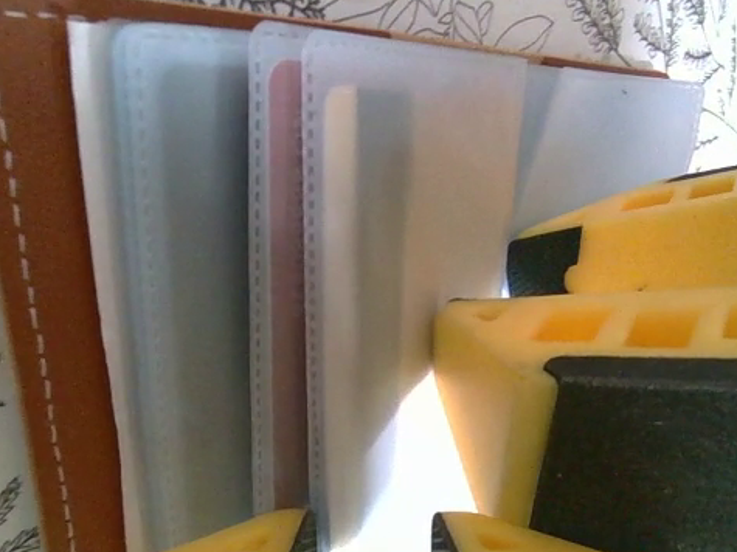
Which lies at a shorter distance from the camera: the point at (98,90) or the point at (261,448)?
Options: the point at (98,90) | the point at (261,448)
the point at (98,90)
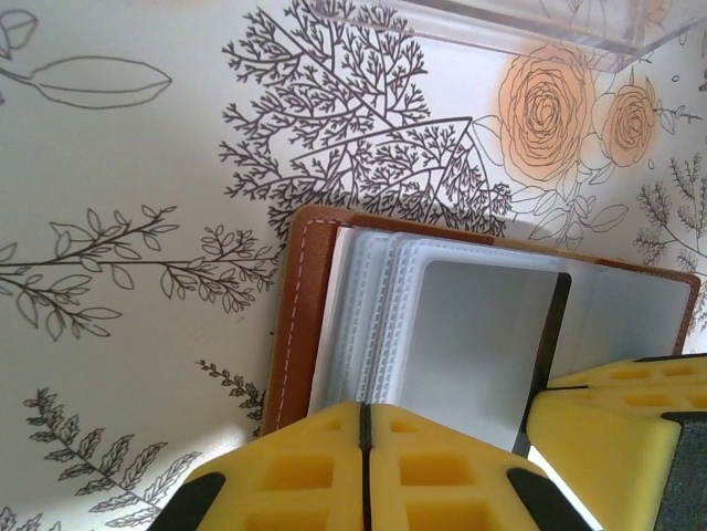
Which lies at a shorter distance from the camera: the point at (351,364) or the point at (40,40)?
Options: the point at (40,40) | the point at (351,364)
the point at (40,40)
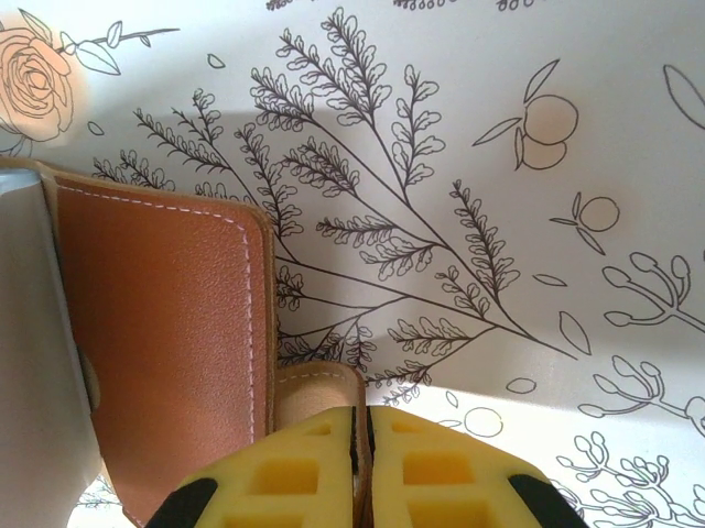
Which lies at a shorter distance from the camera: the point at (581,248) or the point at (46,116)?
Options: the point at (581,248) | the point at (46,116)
the point at (581,248)
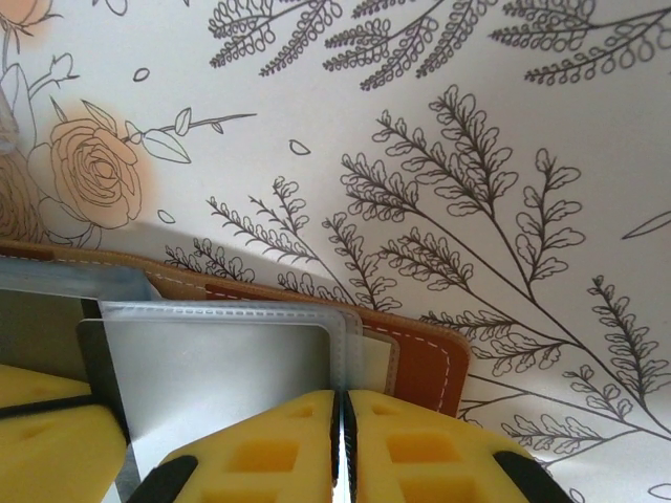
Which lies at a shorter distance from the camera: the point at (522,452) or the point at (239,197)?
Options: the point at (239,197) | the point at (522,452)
the point at (522,452)
